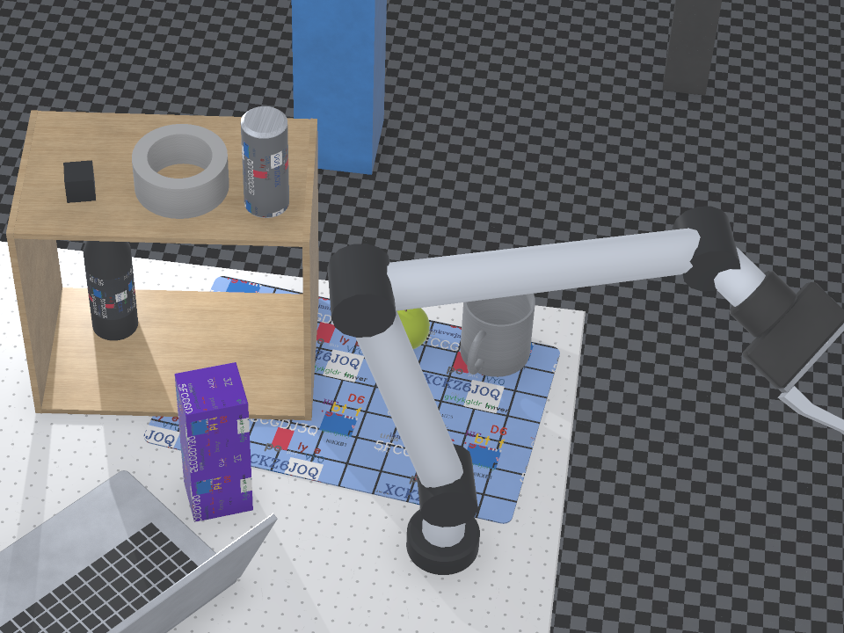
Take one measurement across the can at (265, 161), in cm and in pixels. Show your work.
True size ≈ 5.1 cm
Edge pixels: (242, 162), (287, 161)
Size in the image = √((287 − 242)² + (162 − 161)²) = 45 px
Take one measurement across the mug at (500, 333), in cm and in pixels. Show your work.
True size ≈ 8.9 cm
Edge pixels: (462, 331), (531, 336)
Size in the image = √((531 − 462)² + (336 − 331)²) = 69 px
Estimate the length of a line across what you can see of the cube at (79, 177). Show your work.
True size ≈ 4.6 cm
Edge pixels: (78, 162), (81, 201)
Size in the image = √((81 − 78)² + (201 − 162)²) = 39 px
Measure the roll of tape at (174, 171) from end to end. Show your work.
True size ≈ 11.0 cm
Edge pixels: (132, 173), (228, 169)
Size in the image = √((228 − 132)² + (173 − 169)²) = 96 px
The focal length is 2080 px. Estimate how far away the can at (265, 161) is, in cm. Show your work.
Distance from the camera = focal length × true size / size in the image = 2080 × 5.1 / 45 = 235.7 cm
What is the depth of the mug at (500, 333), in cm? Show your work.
Distance from the camera = focal length × true size / size in the image = 2080 × 8.9 / 69 = 268.3 cm
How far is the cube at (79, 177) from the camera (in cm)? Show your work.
Distance from the camera = focal length × true size / size in the image = 2080 × 4.6 / 39 = 245.3 cm
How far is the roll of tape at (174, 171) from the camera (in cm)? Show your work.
Distance from the camera = focal length × true size / size in the image = 2080 × 11.0 / 96 = 238.3 cm
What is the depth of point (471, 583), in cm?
248.5
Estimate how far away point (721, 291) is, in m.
2.387
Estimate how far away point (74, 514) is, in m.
2.520
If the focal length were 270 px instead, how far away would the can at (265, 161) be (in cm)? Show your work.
Distance from the camera = focal length × true size / size in the image = 270 × 5.1 / 45 = 30.6 cm
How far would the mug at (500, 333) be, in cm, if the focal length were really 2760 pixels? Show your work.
Distance from the camera = focal length × true size / size in the image = 2760 × 8.9 / 69 = 356.0 cm
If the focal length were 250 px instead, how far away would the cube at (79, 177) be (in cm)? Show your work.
Distance from the camera = focal length × true size / size in the image = 250 × 4.6 / 39 = 29.5 cm
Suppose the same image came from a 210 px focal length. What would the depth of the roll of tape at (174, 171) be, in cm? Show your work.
Distance from the camera = focal length × true size / size in the image = 210 × 11.0 / 96 = 24.1 cm
